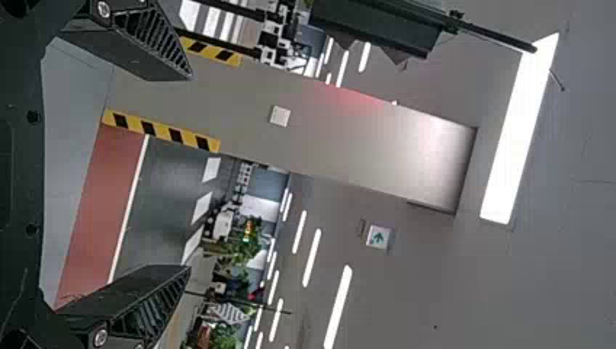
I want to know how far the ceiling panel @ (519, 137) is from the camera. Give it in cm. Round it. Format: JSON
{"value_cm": 198}
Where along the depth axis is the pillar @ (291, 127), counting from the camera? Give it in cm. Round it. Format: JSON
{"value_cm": 221}
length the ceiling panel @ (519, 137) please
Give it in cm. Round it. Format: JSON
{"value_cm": 120}
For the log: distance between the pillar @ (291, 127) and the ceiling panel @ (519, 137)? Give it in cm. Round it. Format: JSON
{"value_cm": 148}
